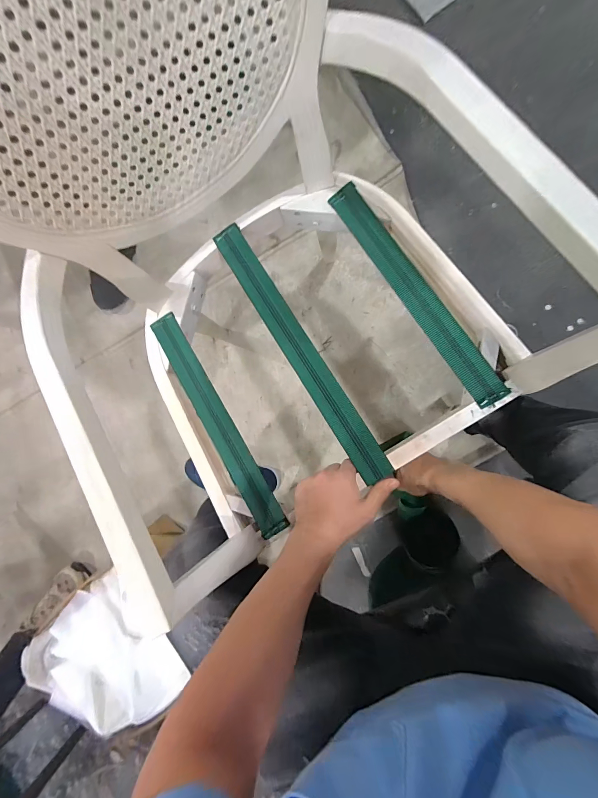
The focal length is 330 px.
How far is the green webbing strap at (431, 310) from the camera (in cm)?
48.8
